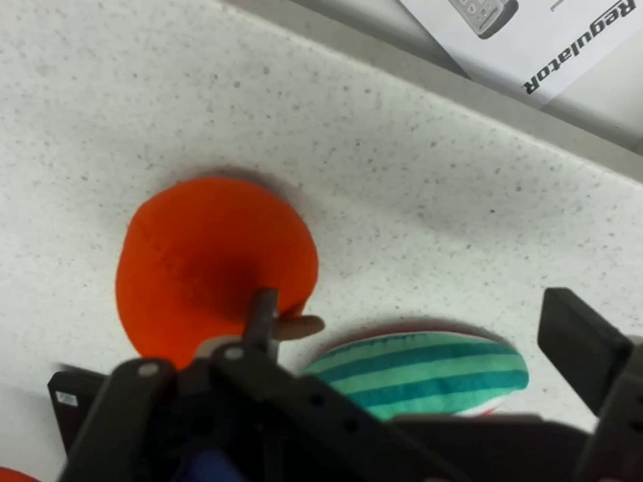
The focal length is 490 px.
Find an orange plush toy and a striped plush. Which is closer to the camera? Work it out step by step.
Orange plush toy: pixel (209, 262), depth ≈ 17.6 cm
Striped plush: pixel (418, 372), depth ≈ 22.7 cm
Comparison: 17.6 < 22.7
Answer: orange plush toy
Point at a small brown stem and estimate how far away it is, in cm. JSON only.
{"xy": [303, 327], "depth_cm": 18.4}
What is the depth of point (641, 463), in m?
0.074
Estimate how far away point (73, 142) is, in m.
0.216
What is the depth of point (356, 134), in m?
0.189
